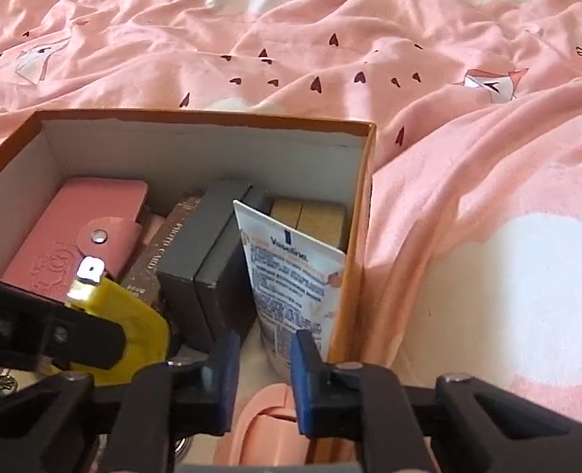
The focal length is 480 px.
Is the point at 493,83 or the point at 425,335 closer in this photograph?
the point at 425,335

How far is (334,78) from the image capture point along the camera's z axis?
0.390 m

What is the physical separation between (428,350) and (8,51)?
0.621 metres

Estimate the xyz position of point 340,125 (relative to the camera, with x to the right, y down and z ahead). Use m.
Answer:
(0.025, -0.056, 0.246)

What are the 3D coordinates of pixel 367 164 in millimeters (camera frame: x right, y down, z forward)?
(35, -33, 223)

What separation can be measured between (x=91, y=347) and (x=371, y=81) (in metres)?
0.316

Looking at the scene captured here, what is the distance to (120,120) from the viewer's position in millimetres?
270

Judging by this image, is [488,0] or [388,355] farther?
[488,0]

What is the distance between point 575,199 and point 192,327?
20.5 cm

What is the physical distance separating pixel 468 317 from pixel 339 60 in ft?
1.103

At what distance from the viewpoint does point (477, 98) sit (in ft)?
1.279

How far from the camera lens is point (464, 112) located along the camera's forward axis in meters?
0.377

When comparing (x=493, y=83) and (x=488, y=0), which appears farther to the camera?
(x=488, y=0)

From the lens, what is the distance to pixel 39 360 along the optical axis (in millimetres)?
118

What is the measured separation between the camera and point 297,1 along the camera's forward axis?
53.7cm

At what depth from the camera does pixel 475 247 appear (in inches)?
8.80

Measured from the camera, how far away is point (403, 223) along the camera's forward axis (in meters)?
0.289
